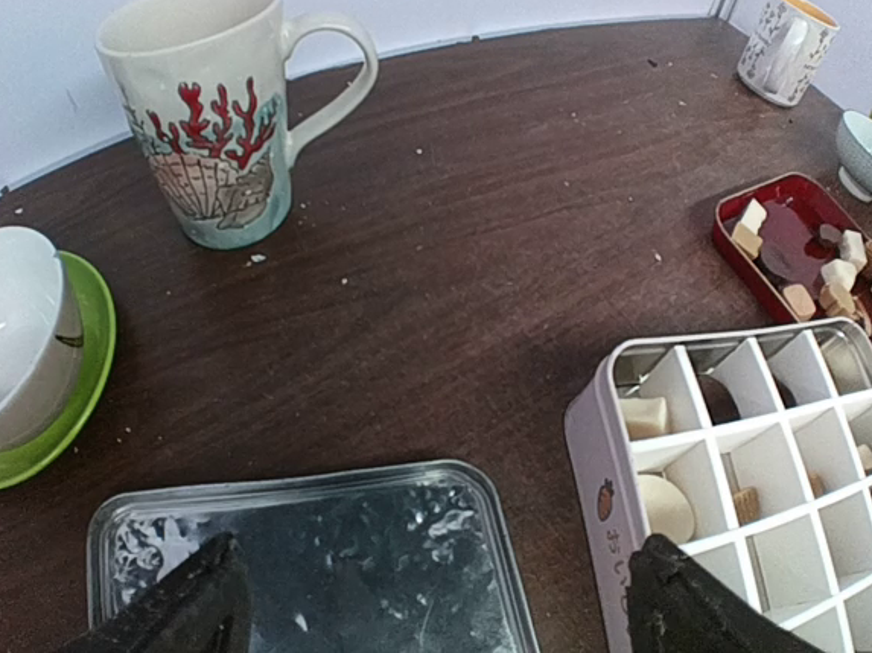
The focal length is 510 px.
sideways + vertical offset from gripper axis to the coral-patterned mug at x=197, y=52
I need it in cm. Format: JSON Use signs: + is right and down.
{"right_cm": -10, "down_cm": -11}
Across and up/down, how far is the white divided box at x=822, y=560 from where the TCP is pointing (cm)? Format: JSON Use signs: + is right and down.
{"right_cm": 17, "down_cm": 8}
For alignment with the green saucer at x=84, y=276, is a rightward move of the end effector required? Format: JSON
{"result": false}
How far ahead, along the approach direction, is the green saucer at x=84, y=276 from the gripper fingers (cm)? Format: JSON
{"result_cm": 17}
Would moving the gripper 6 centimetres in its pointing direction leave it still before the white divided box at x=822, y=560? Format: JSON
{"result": false}
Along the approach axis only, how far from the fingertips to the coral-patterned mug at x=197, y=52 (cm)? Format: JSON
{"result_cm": 14}
